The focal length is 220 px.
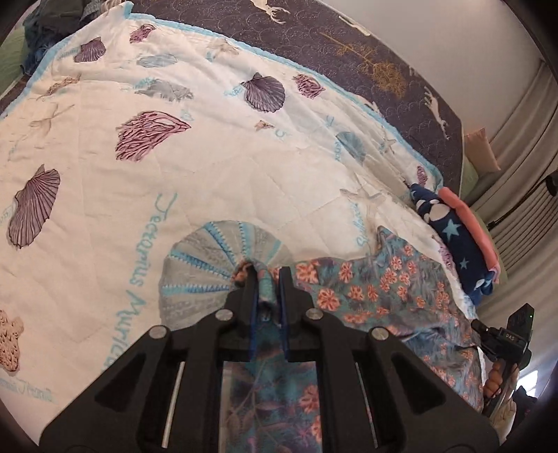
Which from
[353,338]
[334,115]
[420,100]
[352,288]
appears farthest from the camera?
[420,100]

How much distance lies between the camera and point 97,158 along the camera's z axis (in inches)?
7.19

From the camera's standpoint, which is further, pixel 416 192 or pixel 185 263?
pixel 416 192

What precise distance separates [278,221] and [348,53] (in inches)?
32.26

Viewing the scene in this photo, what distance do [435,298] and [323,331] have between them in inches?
10.31

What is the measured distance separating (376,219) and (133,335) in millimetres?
286

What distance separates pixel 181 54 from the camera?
15.31 inches

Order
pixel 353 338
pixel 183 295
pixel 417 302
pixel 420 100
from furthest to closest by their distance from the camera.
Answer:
pixel 420 100 → pixel 417 302 → pixel 183 295 → pixel 353 338

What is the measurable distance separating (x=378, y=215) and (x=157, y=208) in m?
0.26

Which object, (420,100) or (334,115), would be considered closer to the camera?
(334,115)

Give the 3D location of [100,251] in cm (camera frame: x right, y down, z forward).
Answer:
(-14.2, 2.6, 13.8)

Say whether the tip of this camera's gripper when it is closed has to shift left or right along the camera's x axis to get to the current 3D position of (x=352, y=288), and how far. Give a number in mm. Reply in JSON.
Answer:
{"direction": "right", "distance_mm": 69}

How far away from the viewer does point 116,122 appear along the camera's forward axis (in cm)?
21.7

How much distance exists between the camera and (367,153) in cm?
52.6

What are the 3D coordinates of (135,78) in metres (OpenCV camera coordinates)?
(-0.275, -0.291, 0.301)

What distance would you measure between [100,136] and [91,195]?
10.0 centimetres

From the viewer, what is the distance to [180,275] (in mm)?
143

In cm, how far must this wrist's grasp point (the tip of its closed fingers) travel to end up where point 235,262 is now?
3.6

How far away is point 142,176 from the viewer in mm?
185

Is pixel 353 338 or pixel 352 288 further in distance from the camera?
pixel 352 288

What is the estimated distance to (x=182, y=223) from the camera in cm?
16.8

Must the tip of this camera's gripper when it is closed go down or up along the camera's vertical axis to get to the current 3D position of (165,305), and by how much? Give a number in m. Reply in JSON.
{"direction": "down", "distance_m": 0.024}

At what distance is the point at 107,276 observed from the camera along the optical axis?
12.9cm

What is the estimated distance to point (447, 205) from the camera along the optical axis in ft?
1.37

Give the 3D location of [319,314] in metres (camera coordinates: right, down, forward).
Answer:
(0.020, 0.038, 0.080)

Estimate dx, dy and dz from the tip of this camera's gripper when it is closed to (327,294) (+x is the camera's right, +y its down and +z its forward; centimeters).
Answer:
(4.2, 2.0, 1.5)
